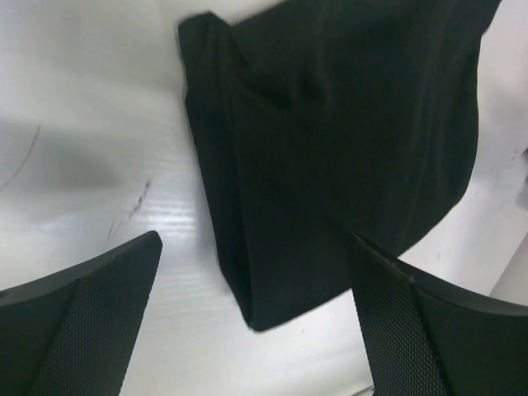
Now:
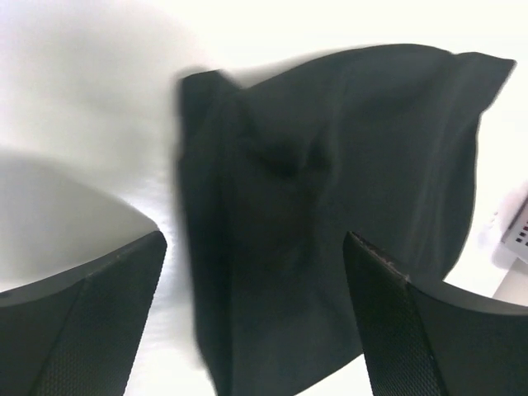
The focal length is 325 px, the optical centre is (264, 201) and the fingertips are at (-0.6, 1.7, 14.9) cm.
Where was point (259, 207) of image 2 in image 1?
[259, 139]
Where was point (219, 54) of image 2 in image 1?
out of view
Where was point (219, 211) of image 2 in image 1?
[224, 145]
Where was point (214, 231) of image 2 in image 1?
[223, 163]
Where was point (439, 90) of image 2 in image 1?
[423, 19]
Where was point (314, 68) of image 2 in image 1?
[297, 3]
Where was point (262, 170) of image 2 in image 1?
[258, 103]
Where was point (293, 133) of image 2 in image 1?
[280, 66]
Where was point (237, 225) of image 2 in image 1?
[241, 156]
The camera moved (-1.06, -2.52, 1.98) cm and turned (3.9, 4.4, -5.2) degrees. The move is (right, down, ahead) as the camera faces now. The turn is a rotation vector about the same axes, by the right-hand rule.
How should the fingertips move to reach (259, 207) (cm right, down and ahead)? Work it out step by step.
In image 1: (259, 139)
Lens distortion: small
With the camera's turn undone = (259, 139) rotated by (-3.9, -4.4, 5.2) degrees = (239, 160)
Shift in y = 160 - 207 = -47 px
Pixels from centre = 160 - 201 = -41 px
Depth = (focal length × move down - pixels from centre × move ahead) / shift = (325 × (-2.52) - (-41) × 1.98) / (-47) = (-819 - (-81.18)) / (-47) = -737.82 / (-47) = 15.7 cm
Right of the camera = (x - centre x) × depth / focal length = (259 - 264) × 15.7 / 325 = -0.2 cm
Down from the camera = (y - centre y) × depth / focal length = (207 - 201) × 15.7 / 325 = 0.3 cm
From the fingertips = (right, down, depth) - fingertips = (-0.2, 0.3, 15.7) - (-0.6, 1.7, 14.9) = (0.4, -1.4, 0.8) cm
Between the fingers? no
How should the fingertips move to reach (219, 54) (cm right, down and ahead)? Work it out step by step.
In image 1: out of view, so can't triangulate
Estimated depth ≈ 13.1 cm
Right of the camera = (x - centre x) × depth / focal length = (219 - 264) × 13.1 / 325 = -1.8 cm
Down from the camera = (y - centre y) × depth / focal length = (54 - 201) × 13.1 / 325 = -5.9 cm
From the fingertips = (right, down, depth) - fingertips = (-1.8, -5.9, 13.1) - (-0.6, 1.7, 14.9) = (-1.2, -7.6, -1.8) cm
Between the fingers? no
